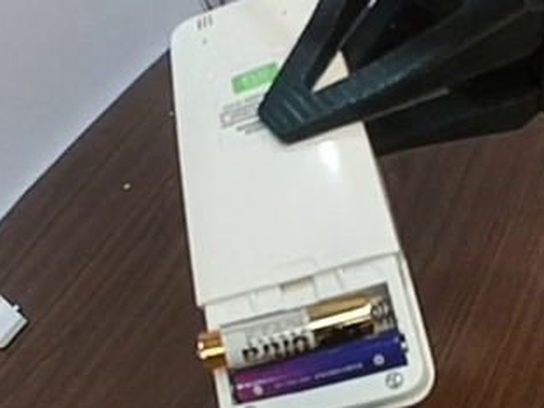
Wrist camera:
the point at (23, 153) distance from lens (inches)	26.4
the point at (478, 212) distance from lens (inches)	15.0
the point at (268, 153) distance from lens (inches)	6.3
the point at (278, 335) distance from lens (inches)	5.4
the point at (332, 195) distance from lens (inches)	5.9
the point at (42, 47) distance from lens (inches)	26.3
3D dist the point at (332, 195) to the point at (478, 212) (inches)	10.3
